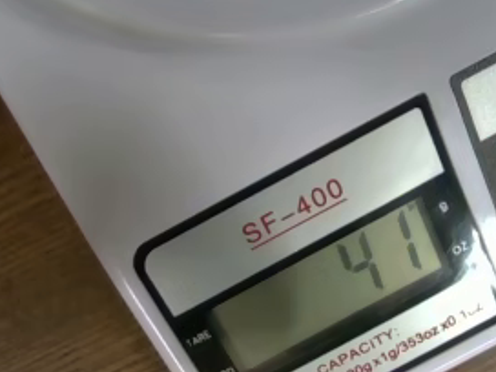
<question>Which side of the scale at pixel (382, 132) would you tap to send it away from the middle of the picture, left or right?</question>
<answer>left</answer>
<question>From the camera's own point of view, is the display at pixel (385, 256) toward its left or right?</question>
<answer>right</answer>
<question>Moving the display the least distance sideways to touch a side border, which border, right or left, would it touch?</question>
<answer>right</answer>
